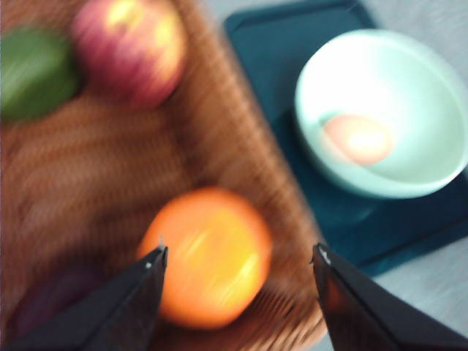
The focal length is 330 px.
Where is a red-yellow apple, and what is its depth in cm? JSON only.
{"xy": [131, 47], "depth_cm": 20.9}
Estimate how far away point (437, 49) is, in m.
0.36
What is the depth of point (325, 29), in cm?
34.2
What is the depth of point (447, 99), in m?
0.29
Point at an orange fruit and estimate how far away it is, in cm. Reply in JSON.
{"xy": [212, 256], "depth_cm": 18.1}
